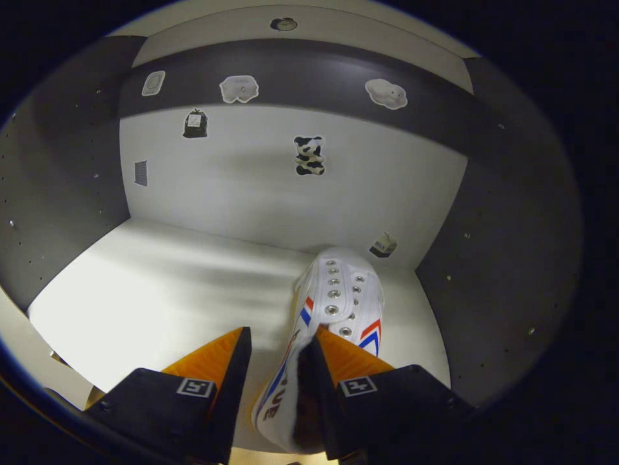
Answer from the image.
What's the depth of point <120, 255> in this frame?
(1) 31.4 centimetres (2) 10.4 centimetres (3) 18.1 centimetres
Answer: (3)
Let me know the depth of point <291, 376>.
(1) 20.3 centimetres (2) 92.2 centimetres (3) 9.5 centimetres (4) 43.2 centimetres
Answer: (3)
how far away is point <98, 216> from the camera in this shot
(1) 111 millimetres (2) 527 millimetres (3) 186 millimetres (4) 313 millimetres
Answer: (3)
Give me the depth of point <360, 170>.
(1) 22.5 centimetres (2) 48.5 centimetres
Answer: (1)
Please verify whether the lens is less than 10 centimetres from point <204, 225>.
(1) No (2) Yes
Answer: (1)
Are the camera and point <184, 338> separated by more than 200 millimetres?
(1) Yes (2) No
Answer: (2)
